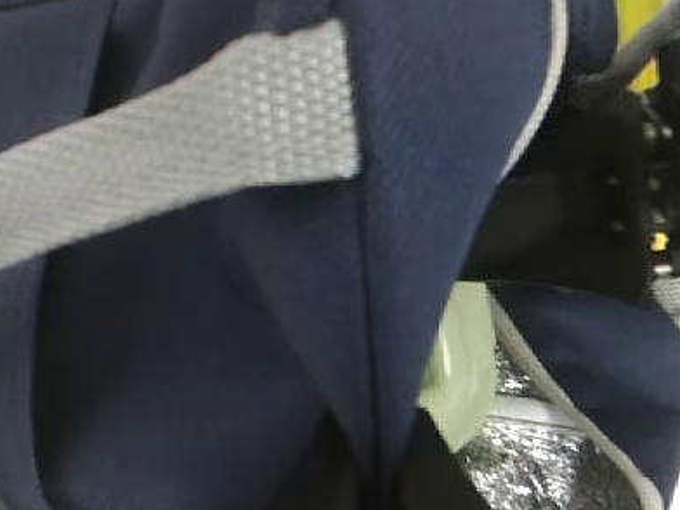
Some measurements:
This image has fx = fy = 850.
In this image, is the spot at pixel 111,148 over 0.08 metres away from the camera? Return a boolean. true
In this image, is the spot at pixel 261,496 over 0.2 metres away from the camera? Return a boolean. false
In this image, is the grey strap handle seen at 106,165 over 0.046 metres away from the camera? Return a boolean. true
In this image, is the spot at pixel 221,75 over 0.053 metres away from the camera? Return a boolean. true
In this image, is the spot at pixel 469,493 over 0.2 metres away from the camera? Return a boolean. false
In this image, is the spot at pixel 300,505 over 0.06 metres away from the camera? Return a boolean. true
